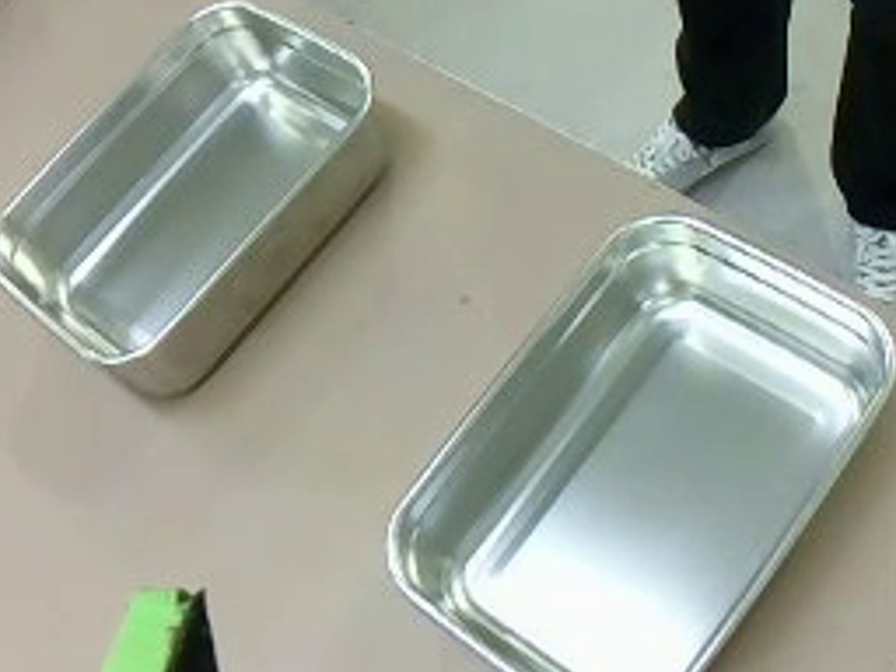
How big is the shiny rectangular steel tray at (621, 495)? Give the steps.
Real size ≈ 19.1 cm
Edges: (498, 662), (787, 267)
Size in the image = √((787 − 498)² + (662 − 267)²) = 489 px
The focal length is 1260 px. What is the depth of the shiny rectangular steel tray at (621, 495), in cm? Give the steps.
Distance = focal length × real size ÷ size in the image = 1260 × 19.1 ÷ 489 = 49.2 cm
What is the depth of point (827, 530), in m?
0.477
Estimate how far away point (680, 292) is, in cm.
52.5
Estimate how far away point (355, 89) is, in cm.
58.7
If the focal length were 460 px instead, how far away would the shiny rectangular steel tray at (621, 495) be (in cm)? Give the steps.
Distance = focal length × real size ÷ size in the image = 460 × 19.1 ÷ 489 = 18.0 cm
